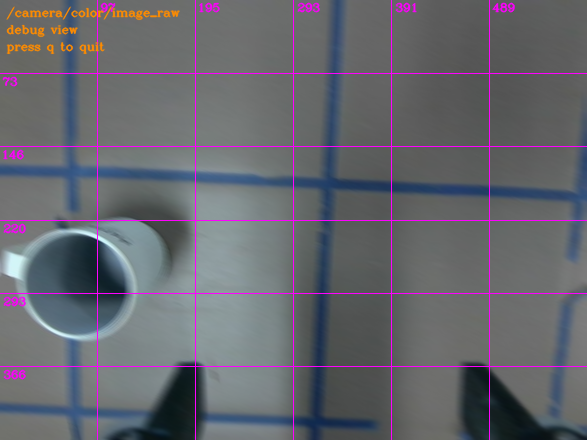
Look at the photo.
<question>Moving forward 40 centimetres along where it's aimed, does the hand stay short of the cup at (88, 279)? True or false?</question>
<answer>False</answer>
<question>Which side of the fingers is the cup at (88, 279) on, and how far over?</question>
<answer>Left by 20.7 centimetres</answer>
